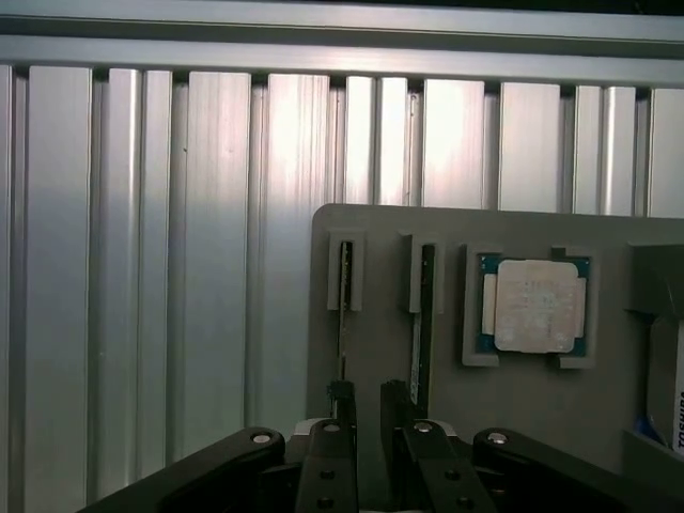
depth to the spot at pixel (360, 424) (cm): 20.6
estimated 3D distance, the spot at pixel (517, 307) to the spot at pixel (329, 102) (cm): 13.8
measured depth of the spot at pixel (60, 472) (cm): 21.1
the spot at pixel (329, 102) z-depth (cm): 21.8
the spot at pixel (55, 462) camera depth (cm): 21.1
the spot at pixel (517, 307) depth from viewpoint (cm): 19.5
